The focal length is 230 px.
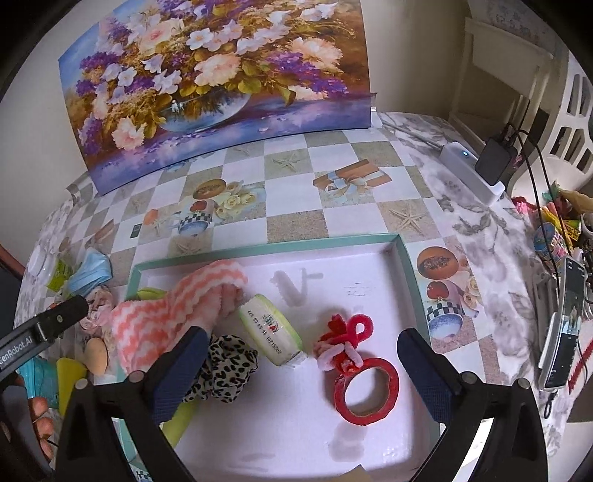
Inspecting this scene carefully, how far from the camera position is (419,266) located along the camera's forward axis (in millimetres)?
217

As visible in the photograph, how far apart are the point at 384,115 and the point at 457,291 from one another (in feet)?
1.211

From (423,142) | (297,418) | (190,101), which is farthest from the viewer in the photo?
(423,142)

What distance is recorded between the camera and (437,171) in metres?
0.281

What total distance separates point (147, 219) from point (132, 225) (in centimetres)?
3.3

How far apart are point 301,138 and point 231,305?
0.944 feet

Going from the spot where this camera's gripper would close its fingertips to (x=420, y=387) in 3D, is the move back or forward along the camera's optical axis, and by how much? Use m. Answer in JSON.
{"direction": "back", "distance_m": 0.054}

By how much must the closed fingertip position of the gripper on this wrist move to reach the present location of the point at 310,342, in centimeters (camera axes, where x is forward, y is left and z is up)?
(6.2, -0.8, -3.5)

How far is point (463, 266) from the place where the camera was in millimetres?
209

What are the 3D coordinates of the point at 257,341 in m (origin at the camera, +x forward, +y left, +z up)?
(0.135, 0.027, -0.050)

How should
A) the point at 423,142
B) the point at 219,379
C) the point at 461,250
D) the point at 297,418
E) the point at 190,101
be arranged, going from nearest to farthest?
the point at 219,379 → the point at 297,418 → the point at 461,250 → the point at 190,101 → the point at 423,142

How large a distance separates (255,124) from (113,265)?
319 millimetres

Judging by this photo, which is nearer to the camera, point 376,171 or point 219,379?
point 219,379

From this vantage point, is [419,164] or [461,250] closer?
[461,250]

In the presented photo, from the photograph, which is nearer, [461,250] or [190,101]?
[461,250]

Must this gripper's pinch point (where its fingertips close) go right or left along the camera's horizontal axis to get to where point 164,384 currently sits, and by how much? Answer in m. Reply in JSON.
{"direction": "left", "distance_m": 0.050}

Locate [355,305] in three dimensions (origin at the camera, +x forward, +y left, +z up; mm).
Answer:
(203, -51, -41)

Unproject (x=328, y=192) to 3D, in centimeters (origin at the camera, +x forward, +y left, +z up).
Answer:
(27.3, -3.5, 8.5)

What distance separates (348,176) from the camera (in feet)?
0.929

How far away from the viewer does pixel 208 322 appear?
163 mm

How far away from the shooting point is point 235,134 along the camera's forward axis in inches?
13.09

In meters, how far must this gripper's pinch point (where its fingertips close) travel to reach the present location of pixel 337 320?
0.065

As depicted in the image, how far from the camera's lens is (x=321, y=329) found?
19.6cm

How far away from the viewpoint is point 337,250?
221mm

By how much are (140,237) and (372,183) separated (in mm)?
339

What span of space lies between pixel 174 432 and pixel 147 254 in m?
0.226

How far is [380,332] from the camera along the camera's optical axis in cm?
18.9
